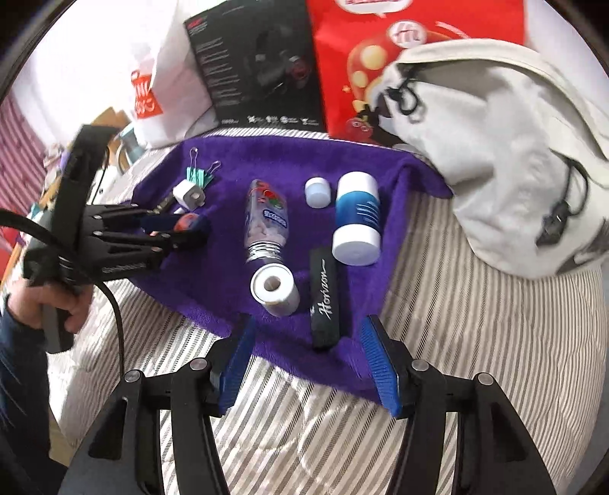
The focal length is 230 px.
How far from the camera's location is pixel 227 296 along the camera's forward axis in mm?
188

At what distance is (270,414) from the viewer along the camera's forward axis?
0.455 feet

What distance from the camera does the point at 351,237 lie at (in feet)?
0.517

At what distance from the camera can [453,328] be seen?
150mm

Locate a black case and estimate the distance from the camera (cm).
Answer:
[324, 297], 16.3 cm

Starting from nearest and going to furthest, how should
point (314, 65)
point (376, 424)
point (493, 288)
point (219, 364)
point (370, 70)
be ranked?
point (219, 364)
point (376, 424)
point (493, 288)
point (370, 70)
point (314, 65)

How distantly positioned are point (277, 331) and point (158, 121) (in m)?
0.415

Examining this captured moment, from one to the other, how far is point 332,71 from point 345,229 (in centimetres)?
19.8

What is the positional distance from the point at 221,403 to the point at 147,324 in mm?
184

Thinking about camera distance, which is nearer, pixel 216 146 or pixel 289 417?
pixel 289 417

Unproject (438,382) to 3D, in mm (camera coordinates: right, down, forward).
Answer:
(44, 42, 62)

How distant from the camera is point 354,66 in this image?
18.5 cm

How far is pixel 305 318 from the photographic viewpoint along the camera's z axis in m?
0.169

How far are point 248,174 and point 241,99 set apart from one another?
6.20 inches

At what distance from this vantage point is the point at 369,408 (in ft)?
0.434

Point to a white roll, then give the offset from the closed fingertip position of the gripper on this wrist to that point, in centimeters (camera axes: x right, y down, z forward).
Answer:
(275,289), offset (-2.5, -1.5, 3.2)

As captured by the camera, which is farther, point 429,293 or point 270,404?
point 429,293

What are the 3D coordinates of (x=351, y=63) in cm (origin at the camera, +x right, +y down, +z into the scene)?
(4.5, -20.8, 18.2)

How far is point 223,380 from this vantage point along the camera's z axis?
68 millimetres
